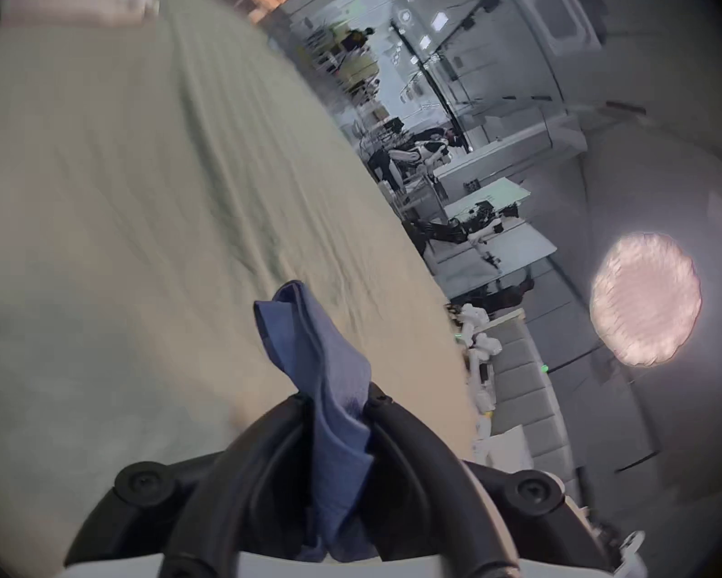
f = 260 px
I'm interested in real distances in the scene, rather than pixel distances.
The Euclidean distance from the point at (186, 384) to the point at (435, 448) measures 0.16 meters.
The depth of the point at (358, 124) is 4.65 meters.
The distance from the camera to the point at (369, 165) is 3.74 meters.
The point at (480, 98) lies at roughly 5.41 meters from the camera.
